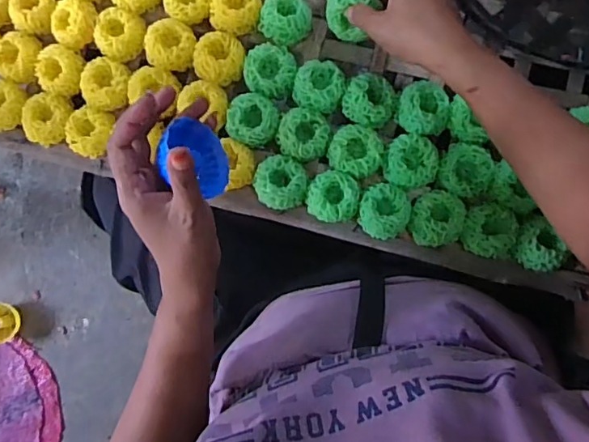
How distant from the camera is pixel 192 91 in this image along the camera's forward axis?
0.51 meters

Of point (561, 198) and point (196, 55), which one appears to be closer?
point (561, 198)

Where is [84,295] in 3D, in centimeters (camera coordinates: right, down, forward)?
(-32.7, 11.5, 79.6)

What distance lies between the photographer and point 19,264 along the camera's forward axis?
0.80 metres

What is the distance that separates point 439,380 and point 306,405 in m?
0.09

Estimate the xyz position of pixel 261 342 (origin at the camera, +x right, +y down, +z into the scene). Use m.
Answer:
(-0.031, 0.116, 0.489)

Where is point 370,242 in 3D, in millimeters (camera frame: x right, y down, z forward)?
(74, 21, 508)

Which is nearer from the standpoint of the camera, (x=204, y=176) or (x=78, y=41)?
(x=204, y=176)

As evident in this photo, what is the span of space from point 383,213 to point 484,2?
237mm

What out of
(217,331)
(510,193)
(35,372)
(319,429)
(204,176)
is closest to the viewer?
(319,429)

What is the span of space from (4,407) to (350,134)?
690mm

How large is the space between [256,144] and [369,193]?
119mm

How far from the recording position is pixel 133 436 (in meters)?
0.40

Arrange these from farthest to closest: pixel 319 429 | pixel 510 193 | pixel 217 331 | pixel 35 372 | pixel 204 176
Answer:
1. pixel 35 372
2. pixel 217 331
3. pixel 510 193
4. pixel 204 176
5. pixel 319 429

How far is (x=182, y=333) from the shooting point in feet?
1.27

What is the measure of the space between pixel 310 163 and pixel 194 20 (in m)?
0.19

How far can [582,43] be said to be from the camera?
0.51 meters

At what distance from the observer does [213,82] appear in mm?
509

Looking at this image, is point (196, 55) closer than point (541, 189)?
No

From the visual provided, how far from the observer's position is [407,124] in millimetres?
499

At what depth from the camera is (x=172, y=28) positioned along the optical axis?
0.51 metres

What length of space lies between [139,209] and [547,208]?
32.3cm

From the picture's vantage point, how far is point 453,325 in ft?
1.47
